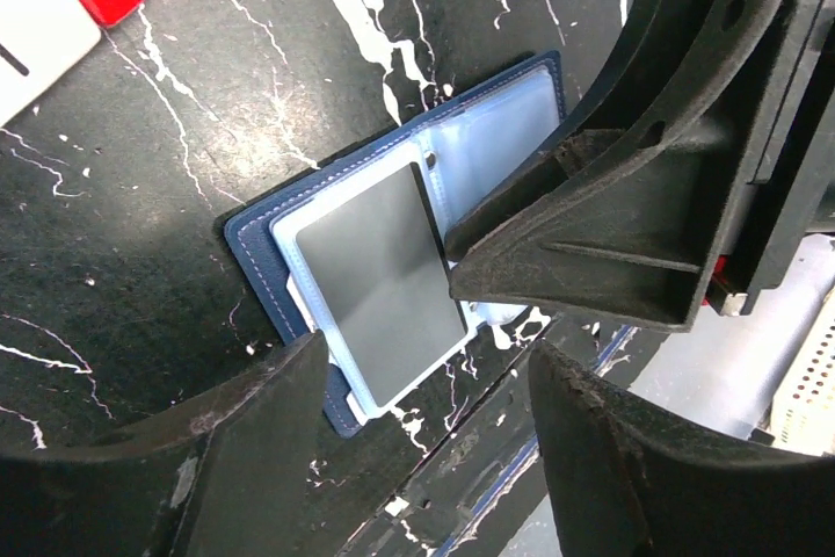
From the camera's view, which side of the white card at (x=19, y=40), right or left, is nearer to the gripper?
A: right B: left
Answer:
A
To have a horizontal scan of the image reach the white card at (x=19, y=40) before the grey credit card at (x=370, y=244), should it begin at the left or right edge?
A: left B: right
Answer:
A
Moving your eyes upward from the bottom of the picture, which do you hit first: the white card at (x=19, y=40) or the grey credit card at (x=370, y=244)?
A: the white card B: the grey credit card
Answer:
B
